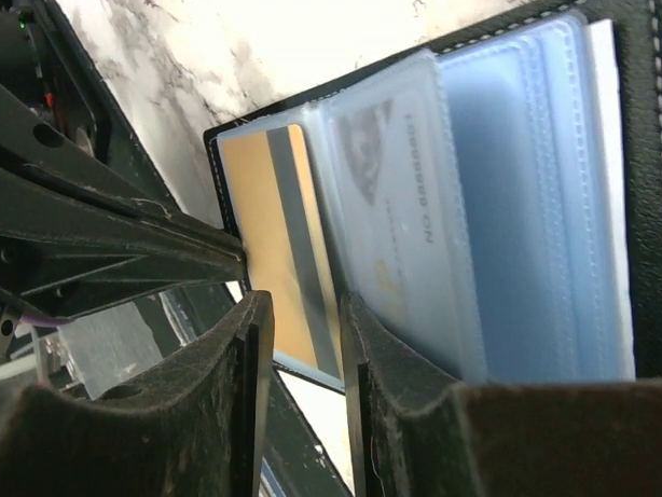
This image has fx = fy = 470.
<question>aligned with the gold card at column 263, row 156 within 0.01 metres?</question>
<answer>no</answer>
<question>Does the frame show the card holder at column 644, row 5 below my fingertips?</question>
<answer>no</answer>
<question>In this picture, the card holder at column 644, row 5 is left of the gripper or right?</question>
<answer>right</answer>
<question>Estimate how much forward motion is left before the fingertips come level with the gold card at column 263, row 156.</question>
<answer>39 millimetres</answer>
